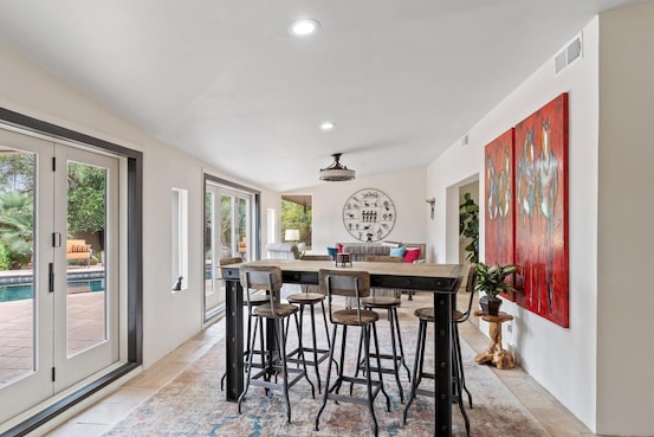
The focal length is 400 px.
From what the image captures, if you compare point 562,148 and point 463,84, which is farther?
point 463,84

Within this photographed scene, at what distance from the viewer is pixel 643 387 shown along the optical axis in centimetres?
244

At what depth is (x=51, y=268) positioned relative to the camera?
2.82m

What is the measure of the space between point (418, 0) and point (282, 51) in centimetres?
92

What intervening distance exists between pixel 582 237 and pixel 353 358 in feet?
7.96

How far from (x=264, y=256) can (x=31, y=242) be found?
20.1ft

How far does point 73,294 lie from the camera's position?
10.1ft

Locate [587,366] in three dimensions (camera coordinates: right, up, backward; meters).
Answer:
(1.74, -0.99, -2.58)

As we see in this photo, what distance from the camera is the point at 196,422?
2706 millimetres

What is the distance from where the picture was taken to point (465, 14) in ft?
7.94

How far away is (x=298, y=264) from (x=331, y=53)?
161 centimetres

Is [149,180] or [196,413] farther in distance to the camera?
[149,180]

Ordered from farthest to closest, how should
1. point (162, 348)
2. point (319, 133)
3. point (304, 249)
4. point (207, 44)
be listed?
point (304, 249), point (319, 133), point (162, 348), point (207, 44)

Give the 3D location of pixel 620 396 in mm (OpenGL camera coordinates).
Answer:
(1874, -1133, -2457)

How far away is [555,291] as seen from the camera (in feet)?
9.74

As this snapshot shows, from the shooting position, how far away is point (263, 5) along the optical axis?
2.07 m

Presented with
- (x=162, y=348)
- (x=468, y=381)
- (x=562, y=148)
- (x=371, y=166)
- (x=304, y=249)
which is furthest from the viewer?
(x=304, y=249)

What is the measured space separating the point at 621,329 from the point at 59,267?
152 inches

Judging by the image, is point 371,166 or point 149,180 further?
point 371,166

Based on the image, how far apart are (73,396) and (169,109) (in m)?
2.30

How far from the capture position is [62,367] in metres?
2.92

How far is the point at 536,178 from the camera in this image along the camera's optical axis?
3327mm

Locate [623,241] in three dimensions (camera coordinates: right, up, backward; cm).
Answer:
(188, -14, -247)
